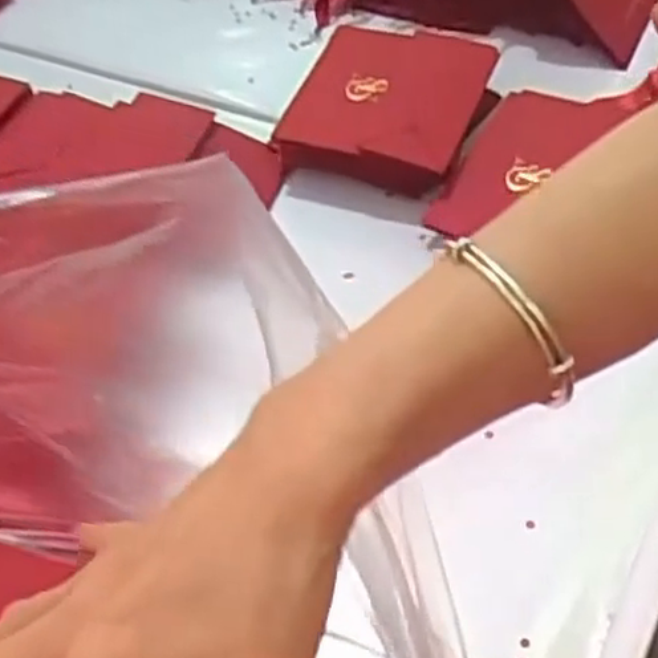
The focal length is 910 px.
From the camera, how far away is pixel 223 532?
0.231 metres

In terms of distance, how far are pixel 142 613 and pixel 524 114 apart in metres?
0.602

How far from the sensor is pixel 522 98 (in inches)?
29.51

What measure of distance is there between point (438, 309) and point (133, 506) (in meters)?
0.148

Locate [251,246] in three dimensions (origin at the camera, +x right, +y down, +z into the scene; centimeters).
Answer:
(-2.3, -2.4, 26.7)

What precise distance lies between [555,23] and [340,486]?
687 mm

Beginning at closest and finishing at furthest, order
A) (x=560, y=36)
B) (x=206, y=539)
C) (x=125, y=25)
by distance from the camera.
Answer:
(x=206, y=539) → (x=560, y=36) → (x=125, y=25)

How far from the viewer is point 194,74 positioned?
879mm

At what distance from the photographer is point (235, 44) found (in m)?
0.875

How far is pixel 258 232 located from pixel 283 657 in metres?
0.117

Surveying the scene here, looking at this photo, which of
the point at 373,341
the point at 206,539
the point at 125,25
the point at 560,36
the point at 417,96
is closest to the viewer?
the point at 206,539

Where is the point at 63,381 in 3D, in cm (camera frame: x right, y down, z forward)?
(-8.9, 1.8, 30.5)

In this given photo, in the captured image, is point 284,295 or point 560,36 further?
point 560,36

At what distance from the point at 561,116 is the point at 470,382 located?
536mm

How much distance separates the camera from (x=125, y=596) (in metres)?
0.235

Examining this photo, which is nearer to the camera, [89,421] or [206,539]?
[206,539]

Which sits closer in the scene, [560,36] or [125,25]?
[560,36]

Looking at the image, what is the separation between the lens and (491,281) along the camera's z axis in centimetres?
25.6

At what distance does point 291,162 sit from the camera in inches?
28.56

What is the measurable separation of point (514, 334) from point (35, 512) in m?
0.194

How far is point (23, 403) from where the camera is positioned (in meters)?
0.308

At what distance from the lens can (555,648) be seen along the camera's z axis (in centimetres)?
47.6

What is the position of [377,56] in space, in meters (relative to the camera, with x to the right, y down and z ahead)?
(0.039, -0.222, 0.746)
